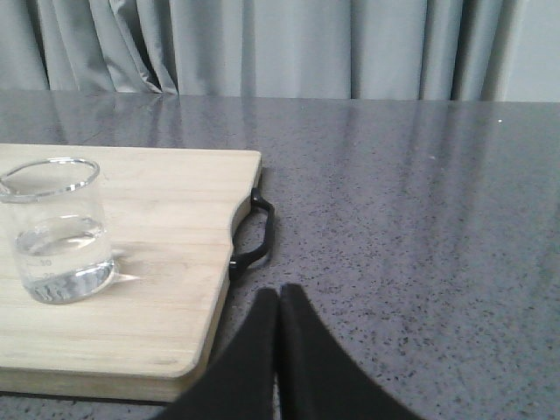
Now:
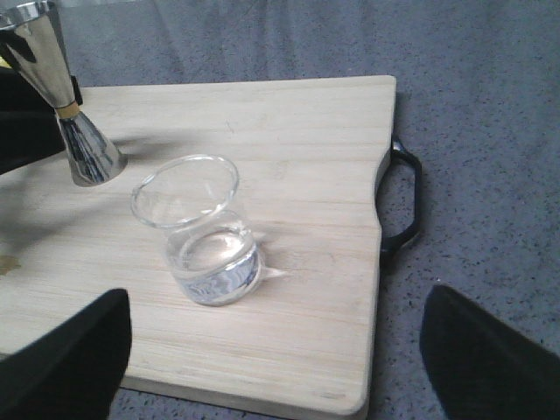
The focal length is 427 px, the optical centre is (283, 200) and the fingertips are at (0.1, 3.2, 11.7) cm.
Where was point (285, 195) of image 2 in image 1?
[149, 223]
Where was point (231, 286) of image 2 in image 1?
[79, 288]
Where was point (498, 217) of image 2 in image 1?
[332, 247]
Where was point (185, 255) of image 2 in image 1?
[34, 249]
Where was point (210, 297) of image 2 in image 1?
[56, 297]
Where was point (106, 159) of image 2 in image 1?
out of view
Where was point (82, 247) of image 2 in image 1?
out of view
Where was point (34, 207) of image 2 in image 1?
out of view
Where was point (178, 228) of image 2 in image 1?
[30, 206]
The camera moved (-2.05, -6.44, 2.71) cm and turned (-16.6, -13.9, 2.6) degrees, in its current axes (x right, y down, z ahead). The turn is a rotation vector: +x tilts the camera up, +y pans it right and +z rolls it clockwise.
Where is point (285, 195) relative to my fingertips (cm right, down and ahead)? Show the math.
In image 1: (149, 223)
Lens distortion: small
Without the rotation = (149, 223) rotated by (16.6, 13.9, -2.6) degrees = (254, 102)
Parallax in y = 102 − 195 = -93 px
Pixels from centre = 102 − 200 = -98 px
Depth = (focal length × move down − pixels from centre × move ahead) ÷ parallax = (427 × (-6.44) − (-98) × 2.71) ÷ (-93) = (-2749.88 − (-265.58)) ÷ (-93) = -2484.3 ÷ (-93) = 26.7 cm
Right of the camera = (x − centre x) × depth ÷ focal length = (285 − 283) × 26.7 ÷ 427 = 0.1 cm
Down from the camera = (y − centre y) × depth ÷ focal length = (195 − 200) × 26.7 ÷ 427 = -0.3 cm
From the fingertips = (right, down, depth) − fingertips = (0.1, -0.3, 26.7) − (0.1, 3.2, 11.7) = (0.0, -3.5, 15.0) cm
Between the fingers? no
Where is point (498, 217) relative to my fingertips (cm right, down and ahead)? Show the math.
In image 1: (332, 247)
Lens distortion: small
Without the rotation = (332, 247) rotated by (16.6, 13.9, -2.6) degrees = (443, 116)
Parallax in y = 116 − 217 = -101 px
Pixels from centre = 116 − 200 = -84 px
Depth = (focal length × move down − pixels from centre × move ahead) ÷ parallax = (427 × (-6.44) − (-84) × 2.71) ÷ (-101) = (-2749.88 − (-227.64)) ÷ (-101) = -2522.24 ÷ (-101) = 25.0 cm
Right of the camera = (x − centre x) × depth ÷ focal length = (498 − 283) × 25.0 ÷ 427 = 12.6 cm
Down from the camera = (y − centre y) × depth ÷ focal length = (217 − 200) × 25.0 ÷ 427 = 1.0 cm
From the fingertips = (right, down, depth) − fingertips = (12.6, 1.0, 25.0) − (0.1, 3.2, 11.7) = (12.5, -2.2, 13.3) cm
Between the fingers? no
